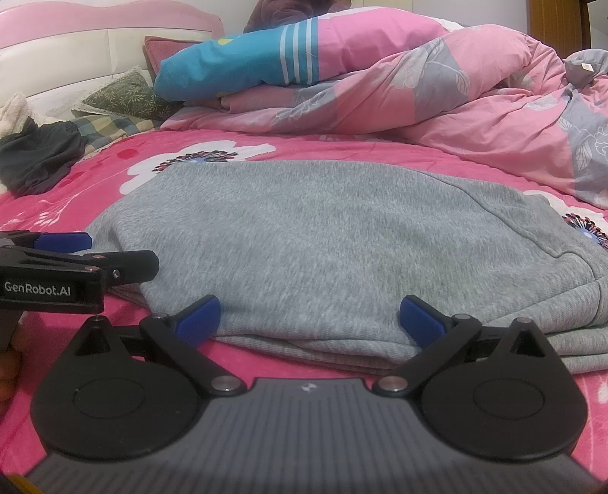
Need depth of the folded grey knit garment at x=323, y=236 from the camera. 20.8 cm.
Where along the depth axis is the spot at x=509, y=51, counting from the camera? 44.0 cm.
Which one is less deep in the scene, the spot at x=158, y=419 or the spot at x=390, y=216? The spot at x=158, y=419.
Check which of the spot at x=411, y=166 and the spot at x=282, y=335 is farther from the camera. The spot at x=411, y=166.
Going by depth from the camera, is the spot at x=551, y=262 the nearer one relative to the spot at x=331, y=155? Yes.
